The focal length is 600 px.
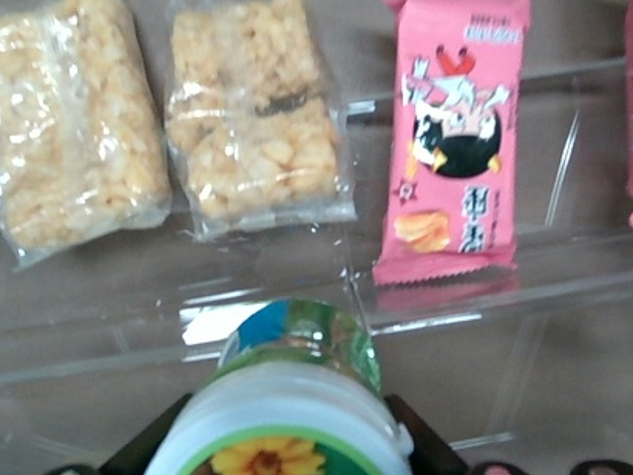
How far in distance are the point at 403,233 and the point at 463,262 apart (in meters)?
0.028

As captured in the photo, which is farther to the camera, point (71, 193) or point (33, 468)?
point (33, 468)

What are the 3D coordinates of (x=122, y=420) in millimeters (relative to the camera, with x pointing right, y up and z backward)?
(-93, -88, -293)

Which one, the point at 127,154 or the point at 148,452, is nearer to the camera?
the point at 148,452

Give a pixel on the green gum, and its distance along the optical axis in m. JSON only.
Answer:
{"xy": [281, 471], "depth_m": 0.108}

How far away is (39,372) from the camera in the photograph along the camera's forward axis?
0.289 m

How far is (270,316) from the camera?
16.6 cm

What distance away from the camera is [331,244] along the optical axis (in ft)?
0.935

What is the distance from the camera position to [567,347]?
0.295 meters

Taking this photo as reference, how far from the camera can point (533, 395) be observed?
0.297 m

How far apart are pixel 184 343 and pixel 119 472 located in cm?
18.2

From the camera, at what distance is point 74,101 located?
24.5 cm

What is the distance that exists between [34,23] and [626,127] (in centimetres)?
27.9

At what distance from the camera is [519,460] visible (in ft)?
0.984

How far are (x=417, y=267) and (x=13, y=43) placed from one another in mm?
196

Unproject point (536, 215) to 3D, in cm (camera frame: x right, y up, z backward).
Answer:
(10.8, 1.1, -28.9)

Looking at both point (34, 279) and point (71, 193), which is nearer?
point (71, 193)

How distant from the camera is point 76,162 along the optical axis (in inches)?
9.43
